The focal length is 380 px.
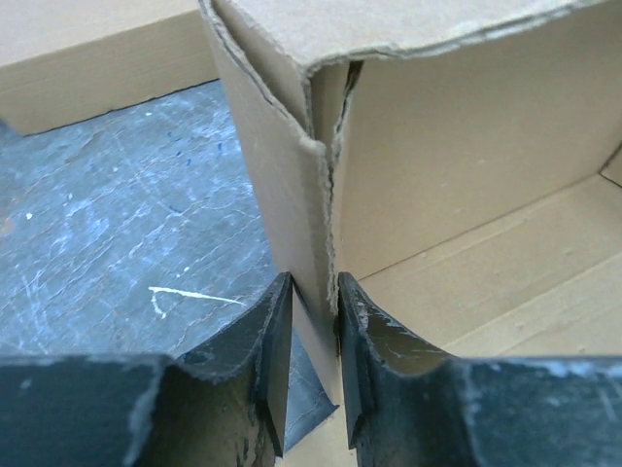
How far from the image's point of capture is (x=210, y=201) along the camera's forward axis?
288 millimetres

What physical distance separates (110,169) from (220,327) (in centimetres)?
16.2

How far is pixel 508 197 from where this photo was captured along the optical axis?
24.5 cm

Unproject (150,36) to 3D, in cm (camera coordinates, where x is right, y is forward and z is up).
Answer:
(-12.8, 28.8, 15.0)

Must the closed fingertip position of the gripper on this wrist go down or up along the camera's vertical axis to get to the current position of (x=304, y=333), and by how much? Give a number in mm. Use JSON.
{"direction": "down", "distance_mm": 31}

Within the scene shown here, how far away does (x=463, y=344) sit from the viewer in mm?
228

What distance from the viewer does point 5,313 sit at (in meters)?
0.259

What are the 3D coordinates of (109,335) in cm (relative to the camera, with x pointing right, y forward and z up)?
(-13.8, 25.0, -6.8)

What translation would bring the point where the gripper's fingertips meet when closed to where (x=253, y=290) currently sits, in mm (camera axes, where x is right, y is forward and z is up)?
(-41, 108, -20)

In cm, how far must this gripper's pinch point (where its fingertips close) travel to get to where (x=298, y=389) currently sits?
11.2

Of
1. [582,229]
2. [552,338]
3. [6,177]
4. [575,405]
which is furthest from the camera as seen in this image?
[6,177]

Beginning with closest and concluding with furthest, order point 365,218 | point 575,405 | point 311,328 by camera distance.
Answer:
1. point 575,405
2. point 311,328
3. point 365,218

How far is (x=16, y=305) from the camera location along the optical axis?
261mm

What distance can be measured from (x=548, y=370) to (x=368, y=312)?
7.0 centimetres

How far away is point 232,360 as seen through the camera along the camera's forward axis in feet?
0.239

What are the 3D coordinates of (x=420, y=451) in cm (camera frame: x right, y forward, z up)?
(1.0, 3.8, -2.2)

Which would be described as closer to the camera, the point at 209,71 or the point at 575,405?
the point at 575,405

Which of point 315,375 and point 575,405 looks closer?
point 575,405

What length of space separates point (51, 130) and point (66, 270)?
0.136 meters

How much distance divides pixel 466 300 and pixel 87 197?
0.289 m

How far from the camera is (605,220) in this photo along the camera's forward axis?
261mm

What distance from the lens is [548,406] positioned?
3.2 cm

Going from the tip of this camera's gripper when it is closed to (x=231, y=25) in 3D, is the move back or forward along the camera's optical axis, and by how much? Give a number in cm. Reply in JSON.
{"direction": "back", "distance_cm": 6.0}

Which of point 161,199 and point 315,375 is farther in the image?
point 161,199

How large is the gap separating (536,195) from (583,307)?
0.079 m

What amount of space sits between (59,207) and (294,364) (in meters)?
0.219

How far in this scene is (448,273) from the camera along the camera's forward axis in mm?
247
